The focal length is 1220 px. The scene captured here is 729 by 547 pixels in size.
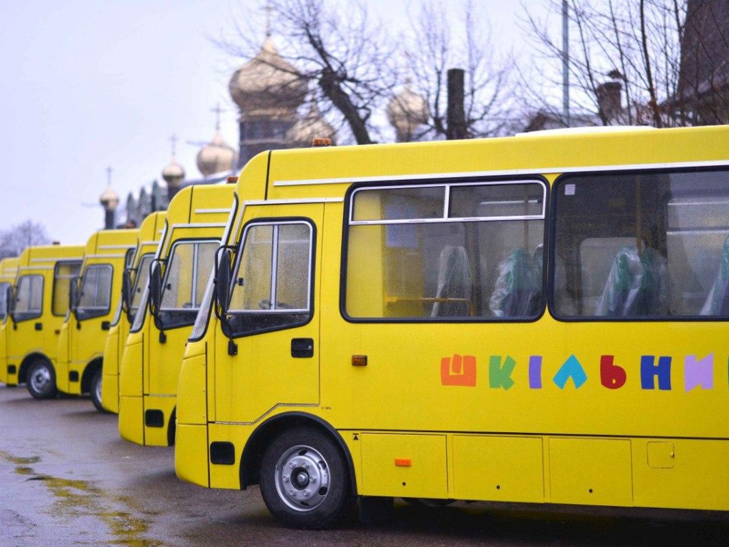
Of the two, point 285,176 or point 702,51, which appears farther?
point 702,51

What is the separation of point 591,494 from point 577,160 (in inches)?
89.5

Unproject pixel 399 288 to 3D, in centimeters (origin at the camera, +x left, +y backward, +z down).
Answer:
(-25, -890, 11)

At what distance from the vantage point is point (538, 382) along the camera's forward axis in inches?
330

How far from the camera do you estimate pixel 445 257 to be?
873 cm

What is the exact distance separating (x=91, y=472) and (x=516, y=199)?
21.1 ft

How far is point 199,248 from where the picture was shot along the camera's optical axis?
43.1 ft

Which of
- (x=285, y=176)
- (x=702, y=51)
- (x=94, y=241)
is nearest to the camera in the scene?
(x=285, y=176)

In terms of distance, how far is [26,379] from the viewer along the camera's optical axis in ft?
78.4

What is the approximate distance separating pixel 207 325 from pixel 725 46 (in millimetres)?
6886

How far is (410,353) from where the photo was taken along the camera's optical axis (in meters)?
8.79

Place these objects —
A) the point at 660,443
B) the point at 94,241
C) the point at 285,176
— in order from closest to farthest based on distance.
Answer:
1. the point at 660,443
2. the point at 285,176
3. the point at 94,241

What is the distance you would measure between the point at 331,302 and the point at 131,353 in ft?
14.6

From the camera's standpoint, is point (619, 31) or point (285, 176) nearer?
point (285, 176)

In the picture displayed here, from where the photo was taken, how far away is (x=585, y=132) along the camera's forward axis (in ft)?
28.3

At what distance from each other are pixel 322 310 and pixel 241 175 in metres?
1.30

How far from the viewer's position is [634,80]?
14428 millimetres

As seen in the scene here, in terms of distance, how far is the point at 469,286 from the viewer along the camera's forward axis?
868 cm

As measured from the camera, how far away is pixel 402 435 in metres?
8.81

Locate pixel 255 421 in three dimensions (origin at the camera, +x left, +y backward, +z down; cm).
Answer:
(82, -926, 112)

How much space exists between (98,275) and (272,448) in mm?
12432

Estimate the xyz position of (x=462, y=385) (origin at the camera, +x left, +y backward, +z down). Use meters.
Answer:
(-0.69, -8.61, 0.79)

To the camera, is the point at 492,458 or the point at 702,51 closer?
the point at 492,458
